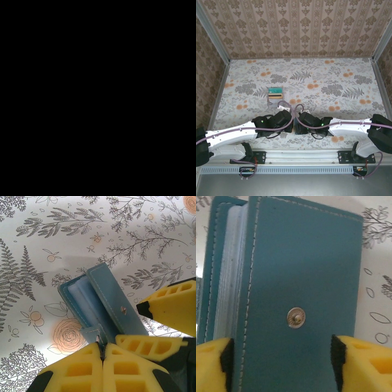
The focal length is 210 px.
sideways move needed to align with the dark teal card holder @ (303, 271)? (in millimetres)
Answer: Right 9 mm.
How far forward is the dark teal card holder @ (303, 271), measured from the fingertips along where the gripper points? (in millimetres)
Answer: Approximately 15 mm.
